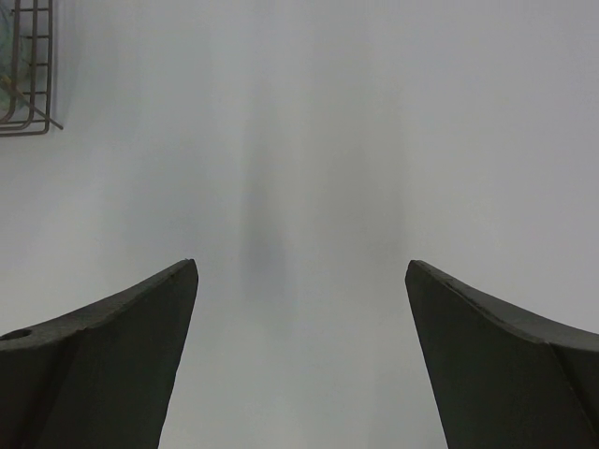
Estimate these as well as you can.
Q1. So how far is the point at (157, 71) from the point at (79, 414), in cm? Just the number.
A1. 38.1

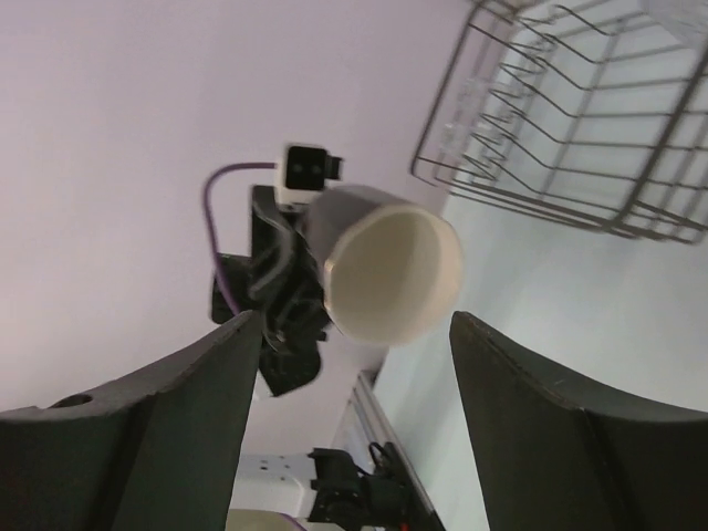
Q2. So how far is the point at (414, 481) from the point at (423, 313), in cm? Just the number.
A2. 43.8

